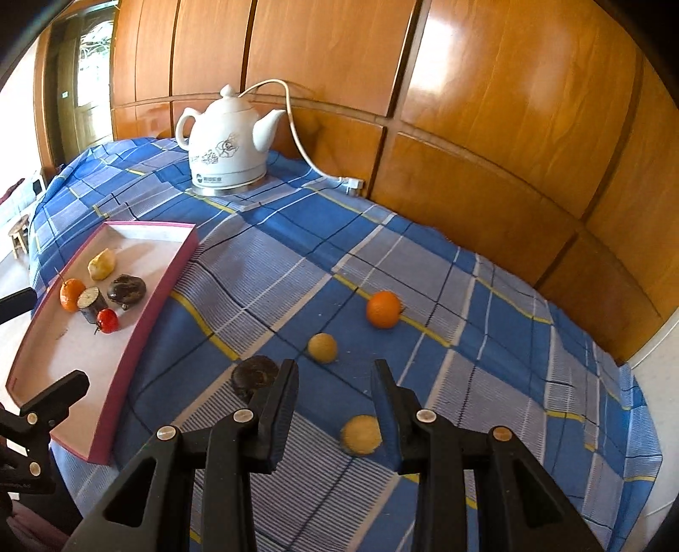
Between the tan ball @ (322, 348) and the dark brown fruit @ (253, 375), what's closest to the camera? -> The dark brown fruit
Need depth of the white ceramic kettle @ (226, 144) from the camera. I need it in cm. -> Roughly 34.3 centimeters
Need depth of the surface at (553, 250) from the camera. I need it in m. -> Roughly 0.341 meters
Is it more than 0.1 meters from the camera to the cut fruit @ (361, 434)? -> Yep
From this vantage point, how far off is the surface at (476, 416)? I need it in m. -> Roughly 0.225 meters
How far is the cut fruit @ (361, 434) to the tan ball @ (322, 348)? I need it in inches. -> Roughly 3.3 inches
